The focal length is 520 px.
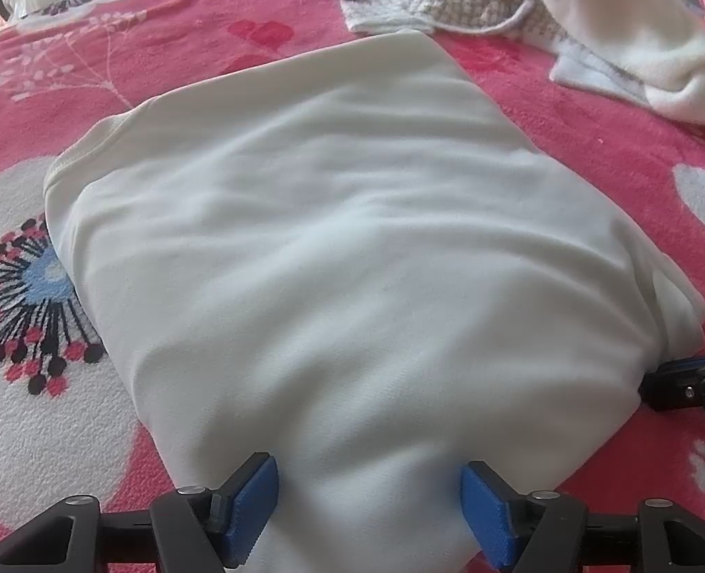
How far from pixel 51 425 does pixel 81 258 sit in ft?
0.249

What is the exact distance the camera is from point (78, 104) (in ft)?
1.172

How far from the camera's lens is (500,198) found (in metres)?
0.239

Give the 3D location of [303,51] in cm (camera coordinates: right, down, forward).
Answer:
(-4.3, -20.5, 41.8)

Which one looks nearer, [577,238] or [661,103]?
[577,238]

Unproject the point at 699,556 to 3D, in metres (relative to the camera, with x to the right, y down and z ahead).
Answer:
(0.063, 0.047, 0.068)

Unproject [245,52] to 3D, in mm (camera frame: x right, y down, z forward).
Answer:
(-93, -206, 415)

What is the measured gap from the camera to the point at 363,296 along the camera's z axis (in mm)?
191

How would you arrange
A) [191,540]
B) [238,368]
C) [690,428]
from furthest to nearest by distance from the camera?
[690,428] → [238,368] → [191,540]

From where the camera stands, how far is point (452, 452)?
15.1 centimetres

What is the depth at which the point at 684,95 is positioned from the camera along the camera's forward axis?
36.2 cm

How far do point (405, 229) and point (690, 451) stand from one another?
0.166m

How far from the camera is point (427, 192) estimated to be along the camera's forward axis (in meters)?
0.238

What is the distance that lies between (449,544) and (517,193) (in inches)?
6.62

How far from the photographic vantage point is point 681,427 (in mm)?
201

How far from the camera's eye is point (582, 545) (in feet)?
0.261

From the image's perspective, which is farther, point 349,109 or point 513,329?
point 349,109

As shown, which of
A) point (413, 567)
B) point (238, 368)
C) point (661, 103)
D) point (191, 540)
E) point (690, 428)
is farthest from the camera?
point (661, 103)

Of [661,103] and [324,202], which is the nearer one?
[324,202]

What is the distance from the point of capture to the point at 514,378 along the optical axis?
165mm

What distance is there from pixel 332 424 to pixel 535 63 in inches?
16.65

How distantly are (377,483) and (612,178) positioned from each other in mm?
279

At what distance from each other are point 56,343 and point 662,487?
28.3 centimetres
